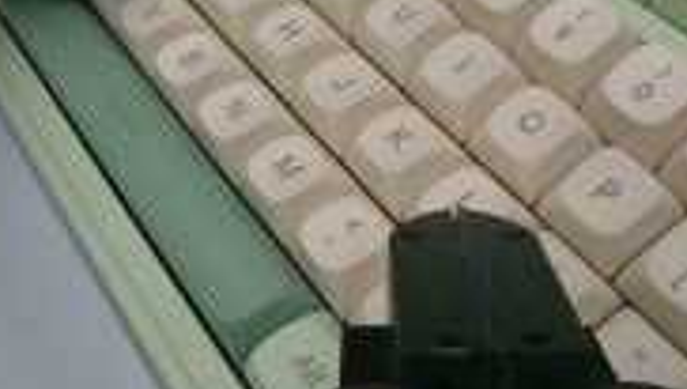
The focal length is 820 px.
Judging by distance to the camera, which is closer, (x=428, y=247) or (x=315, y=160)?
(x=428, y=247)

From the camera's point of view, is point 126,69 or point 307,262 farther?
point 126,69

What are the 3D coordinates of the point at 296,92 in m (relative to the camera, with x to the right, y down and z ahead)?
(-0.009, -0.020, 0.164)

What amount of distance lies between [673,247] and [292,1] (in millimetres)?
95

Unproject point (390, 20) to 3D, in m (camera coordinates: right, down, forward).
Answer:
(0.010, -0.035, 0.165)

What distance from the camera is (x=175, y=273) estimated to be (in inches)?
5.91

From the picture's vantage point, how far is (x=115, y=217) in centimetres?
16.1

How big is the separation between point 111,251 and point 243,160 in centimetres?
3.1

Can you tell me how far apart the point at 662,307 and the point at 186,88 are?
0.10 metres

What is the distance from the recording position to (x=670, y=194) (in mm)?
130

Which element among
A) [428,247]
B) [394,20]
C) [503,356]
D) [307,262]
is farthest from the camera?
[394,20]

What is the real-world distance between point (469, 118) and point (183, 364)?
0.219 ft

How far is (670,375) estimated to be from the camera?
0.376ft

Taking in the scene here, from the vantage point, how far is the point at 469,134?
15.1 cm

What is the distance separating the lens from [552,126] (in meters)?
0.14

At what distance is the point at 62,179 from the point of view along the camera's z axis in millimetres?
172

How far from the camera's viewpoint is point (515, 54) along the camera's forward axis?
0.515 ft

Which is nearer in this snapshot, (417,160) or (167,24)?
(417,160)

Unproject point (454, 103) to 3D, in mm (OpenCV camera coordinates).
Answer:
(21, -17, 151)

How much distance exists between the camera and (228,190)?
15.7 centimetres

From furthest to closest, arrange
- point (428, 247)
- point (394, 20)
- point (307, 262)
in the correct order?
point (394, 20), point (307, 262), point (428, 247)

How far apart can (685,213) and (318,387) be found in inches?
2.60

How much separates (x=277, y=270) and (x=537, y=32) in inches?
2.54
